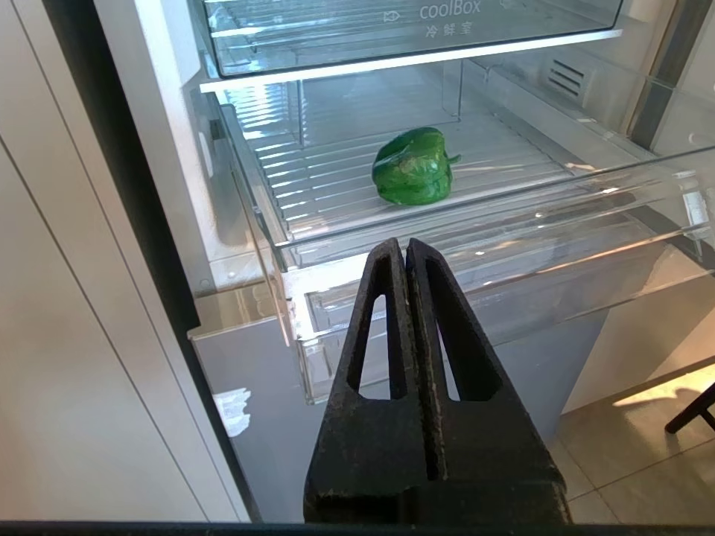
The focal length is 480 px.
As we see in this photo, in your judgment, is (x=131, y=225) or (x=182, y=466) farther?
(x=182, y=466)

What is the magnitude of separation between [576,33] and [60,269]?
0.598m

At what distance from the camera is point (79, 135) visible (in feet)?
1.333

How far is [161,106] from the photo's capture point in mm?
405

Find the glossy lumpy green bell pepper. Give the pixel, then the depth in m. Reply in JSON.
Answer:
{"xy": [413, 167], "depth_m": 0.501}

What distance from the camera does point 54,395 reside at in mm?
556

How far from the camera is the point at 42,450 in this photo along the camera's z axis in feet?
1.966

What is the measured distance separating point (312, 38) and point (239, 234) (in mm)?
210

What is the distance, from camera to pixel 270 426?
59.3 cm

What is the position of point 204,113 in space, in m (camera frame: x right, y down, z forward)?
(-0.139, -0.140, 0.438)

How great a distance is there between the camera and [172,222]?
18.71 inches

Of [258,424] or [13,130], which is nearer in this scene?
[13,130]

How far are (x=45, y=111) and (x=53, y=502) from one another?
1.820 ft

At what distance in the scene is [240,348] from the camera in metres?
0.499

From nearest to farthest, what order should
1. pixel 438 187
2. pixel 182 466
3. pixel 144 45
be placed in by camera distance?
pixel 144 45 → pixel 438 187 → pixel 182 466

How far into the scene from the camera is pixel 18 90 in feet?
1.219

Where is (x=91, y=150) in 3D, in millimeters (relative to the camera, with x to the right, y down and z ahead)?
(-229, -102, 416)

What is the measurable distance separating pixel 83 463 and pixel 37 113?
1.552 feet
